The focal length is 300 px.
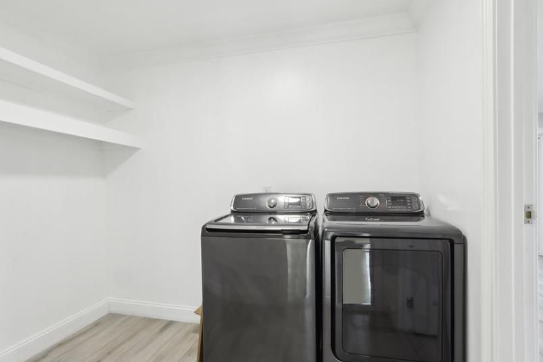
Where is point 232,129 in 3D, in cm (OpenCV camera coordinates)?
(-33, -43, 249)

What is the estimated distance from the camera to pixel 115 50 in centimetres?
254

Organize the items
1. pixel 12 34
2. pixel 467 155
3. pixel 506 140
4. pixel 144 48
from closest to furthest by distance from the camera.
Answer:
pixel 506 140 → pixel 467 155 → pixel 12 34 → pixel 144 48

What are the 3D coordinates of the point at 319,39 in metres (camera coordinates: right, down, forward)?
(0.35, -1.07, 2.36)

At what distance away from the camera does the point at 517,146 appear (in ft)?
4.02

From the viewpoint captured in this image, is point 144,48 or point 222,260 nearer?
point 222,260

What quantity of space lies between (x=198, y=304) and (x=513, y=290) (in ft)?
6.94

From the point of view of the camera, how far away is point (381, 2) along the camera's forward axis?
208cm

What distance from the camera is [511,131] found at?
1225mm

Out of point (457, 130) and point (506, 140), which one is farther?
point (457, 130)

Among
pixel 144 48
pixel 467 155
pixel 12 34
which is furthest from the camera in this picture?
pixel 144 48

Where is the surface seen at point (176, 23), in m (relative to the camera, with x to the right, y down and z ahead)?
(-0.71, -1.15, 2.17)

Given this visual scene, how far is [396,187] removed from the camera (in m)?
2.29

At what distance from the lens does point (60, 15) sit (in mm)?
1957

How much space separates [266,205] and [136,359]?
4.50ft

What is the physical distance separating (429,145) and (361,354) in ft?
4.30

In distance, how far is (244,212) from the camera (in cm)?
221

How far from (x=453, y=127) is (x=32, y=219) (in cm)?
268

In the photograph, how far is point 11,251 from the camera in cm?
184

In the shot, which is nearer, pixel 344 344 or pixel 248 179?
pixel 344 344

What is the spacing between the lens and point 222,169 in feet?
8.21

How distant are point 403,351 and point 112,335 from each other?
2.08m

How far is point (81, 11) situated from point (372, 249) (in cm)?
235
